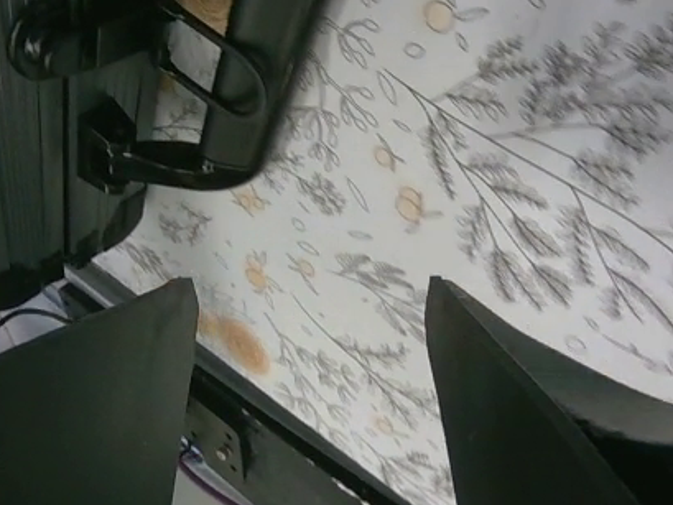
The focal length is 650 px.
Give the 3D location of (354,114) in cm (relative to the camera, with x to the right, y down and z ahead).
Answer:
(0.6, -4.6, 21.4)

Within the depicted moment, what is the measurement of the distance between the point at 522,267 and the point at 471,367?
0.10m

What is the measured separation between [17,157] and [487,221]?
0.17 meters

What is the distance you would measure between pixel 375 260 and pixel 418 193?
0.04m

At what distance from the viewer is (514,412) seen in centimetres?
8.9

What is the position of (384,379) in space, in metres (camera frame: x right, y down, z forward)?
(0.021, 0.056, 0.291)

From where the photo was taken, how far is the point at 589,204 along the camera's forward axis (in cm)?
17.8

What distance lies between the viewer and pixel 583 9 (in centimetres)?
15.0

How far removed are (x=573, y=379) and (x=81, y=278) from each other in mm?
448

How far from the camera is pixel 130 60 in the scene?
0.748ft

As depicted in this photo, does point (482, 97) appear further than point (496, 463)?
Yes

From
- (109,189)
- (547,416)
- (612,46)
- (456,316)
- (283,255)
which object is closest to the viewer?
(547,416)

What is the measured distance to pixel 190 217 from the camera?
32.6 centimetres

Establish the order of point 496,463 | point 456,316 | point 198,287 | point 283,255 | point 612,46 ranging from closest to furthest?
point 496,463 → point 456,316 → point 612,46 → point 283,255 → point 198,287

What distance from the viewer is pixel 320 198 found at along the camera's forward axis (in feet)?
0.82

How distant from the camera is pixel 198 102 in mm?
267

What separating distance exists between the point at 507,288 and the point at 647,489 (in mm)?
158

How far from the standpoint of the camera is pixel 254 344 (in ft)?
1.16

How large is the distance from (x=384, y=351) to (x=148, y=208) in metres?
0.15

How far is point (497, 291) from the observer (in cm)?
21.7

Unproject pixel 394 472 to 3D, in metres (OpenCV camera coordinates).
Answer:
(0.029, 0.111, 0.332)

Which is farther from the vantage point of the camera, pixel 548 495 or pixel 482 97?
pixel 482 97

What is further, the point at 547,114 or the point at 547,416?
the point at 547,114
